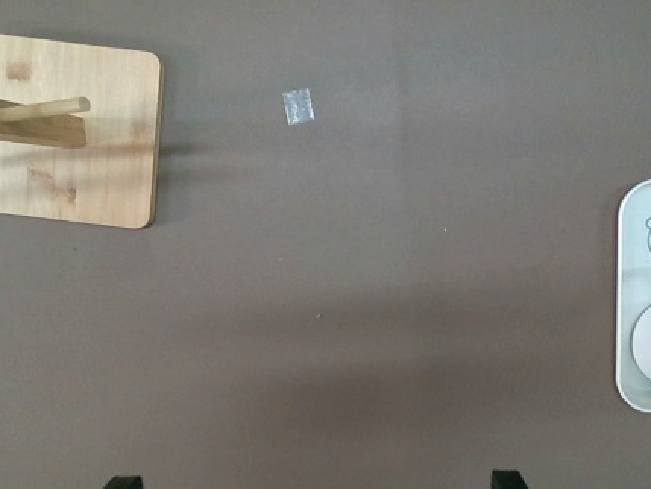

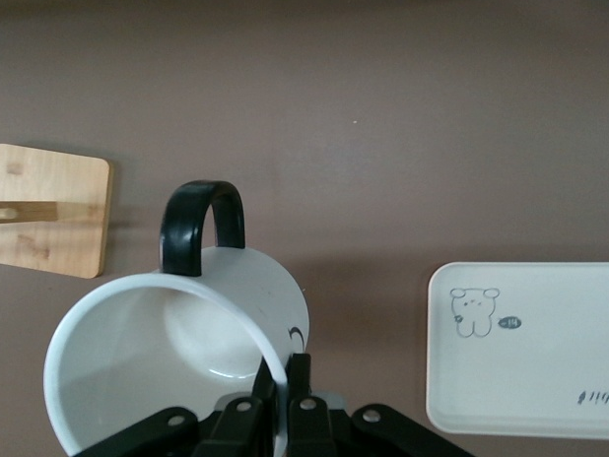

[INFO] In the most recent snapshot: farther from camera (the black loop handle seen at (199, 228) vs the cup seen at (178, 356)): The cup
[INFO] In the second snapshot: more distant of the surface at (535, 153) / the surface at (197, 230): The surface at (535, 153)
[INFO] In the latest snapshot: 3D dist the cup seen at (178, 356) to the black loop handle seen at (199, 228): 10.0 centimetres
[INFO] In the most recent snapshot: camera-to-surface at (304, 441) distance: 9.3 centimetres
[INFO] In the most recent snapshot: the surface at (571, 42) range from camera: 44.0 centimetres
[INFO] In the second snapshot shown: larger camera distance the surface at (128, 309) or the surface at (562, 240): The surface at (562, 240)
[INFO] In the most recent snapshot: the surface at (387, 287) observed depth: 47.9 centimetres
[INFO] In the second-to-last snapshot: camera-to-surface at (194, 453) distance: 57.9 centimetres
